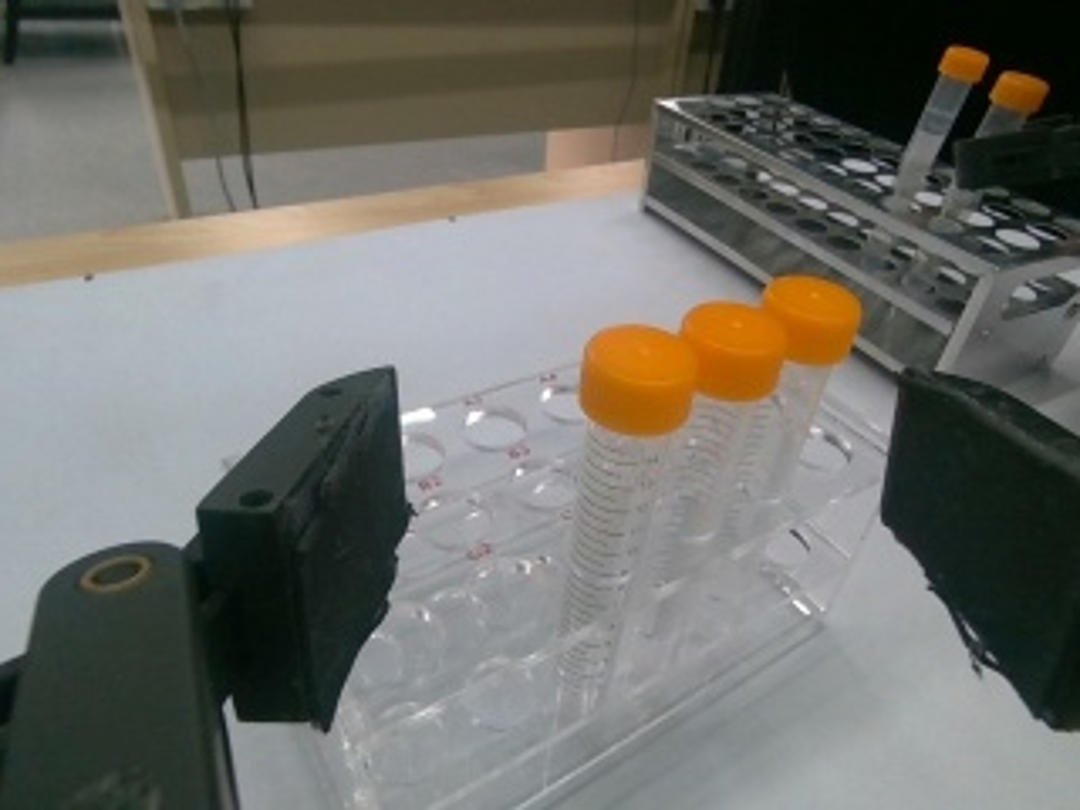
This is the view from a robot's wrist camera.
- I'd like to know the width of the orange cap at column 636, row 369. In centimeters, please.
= 1.9
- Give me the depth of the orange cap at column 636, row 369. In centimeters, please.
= 12.6
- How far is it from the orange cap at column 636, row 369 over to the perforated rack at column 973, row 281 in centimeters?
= 24.7
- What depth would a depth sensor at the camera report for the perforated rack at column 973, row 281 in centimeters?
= 30.9
